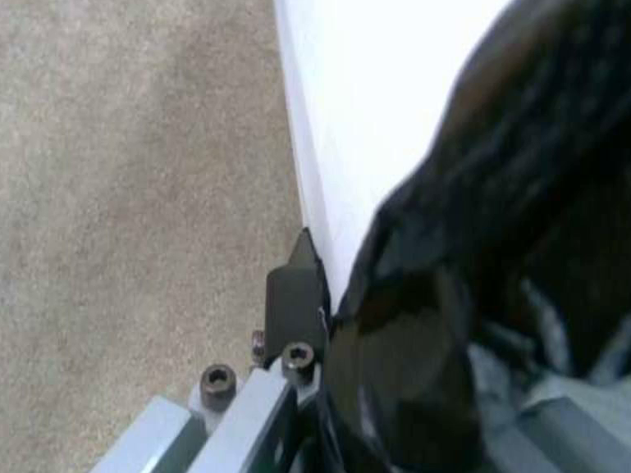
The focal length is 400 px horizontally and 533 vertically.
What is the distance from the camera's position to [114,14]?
0.323 meters

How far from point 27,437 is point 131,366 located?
0.256 ft

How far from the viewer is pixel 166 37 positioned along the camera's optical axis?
34.0 centimetres

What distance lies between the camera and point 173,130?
1.087ft

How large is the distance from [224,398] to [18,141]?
0.954ft

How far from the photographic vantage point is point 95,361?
28.8cm

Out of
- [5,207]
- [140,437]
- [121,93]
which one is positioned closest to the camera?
[140,437]

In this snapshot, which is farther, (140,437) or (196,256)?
(196,256)

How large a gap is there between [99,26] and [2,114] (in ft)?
0.295

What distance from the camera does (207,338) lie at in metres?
0.324

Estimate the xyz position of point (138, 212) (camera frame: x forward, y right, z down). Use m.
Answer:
(0.312, -0.143, -0.014)

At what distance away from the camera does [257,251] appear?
351 mm

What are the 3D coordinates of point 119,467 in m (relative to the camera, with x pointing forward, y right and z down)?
(0.065, -0.034, 0.030)

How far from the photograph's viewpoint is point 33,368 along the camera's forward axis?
10.64 inches

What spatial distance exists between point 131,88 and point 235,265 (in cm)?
13.8

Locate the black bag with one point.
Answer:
(515, 210)

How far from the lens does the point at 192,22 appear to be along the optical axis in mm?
352

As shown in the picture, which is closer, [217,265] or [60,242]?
[60,242]
